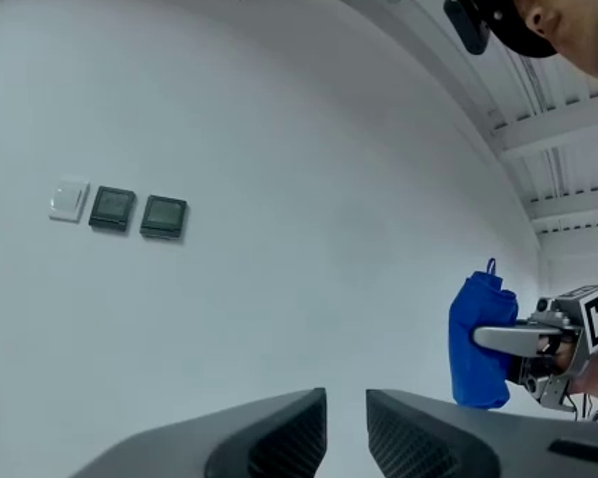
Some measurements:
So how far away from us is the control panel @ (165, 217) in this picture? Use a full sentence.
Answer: From the viewpoint of this photo, the control panel @ (165, 217) is 45.7 cm away.
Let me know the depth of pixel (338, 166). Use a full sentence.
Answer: In this image, the depth of pixel (338, 166) is roughly 69.1 cm.
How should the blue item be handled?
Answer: Grip it gently but firmly, since it looks like soft fabric that can deform or slip.
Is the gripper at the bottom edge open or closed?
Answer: The gripper is open, with a gap between its two fingers.
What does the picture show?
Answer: A wrist or hand-held gripper camera faces a white wall with a light switch and two dark square panels, while another gripper at the right holds a blue fabric item.
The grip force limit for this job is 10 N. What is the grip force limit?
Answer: The grip force limit is 10 N.
